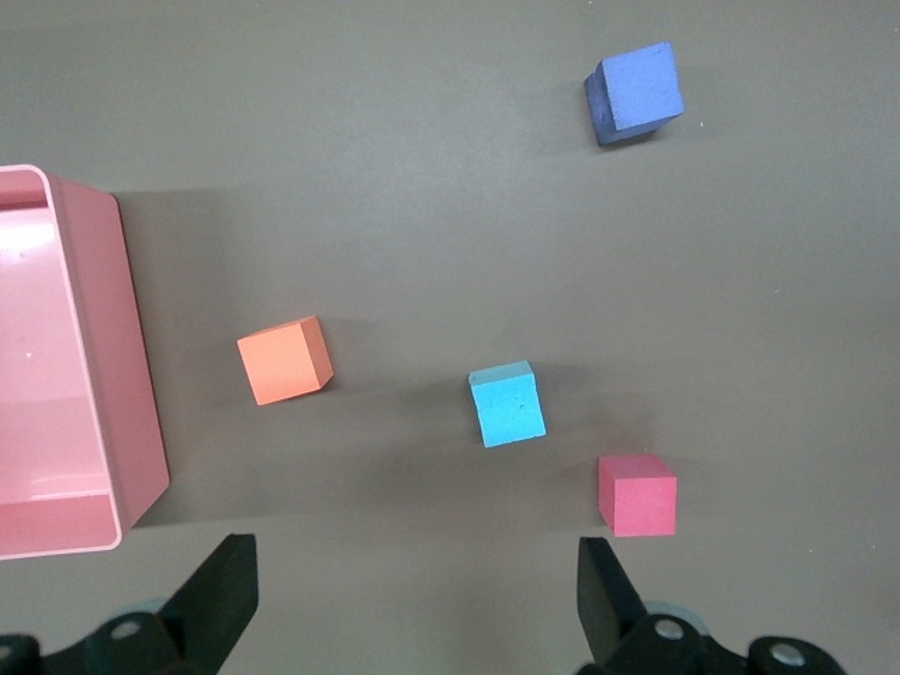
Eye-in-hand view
Q: Relative to the gripper, how far over to the left or right is the sky-blue cube at (504, 390)?
A: It's 5.4cm right.
Q: How far from the tips of my gripper is the block at (633, 90)?
A: 42.5cm away.
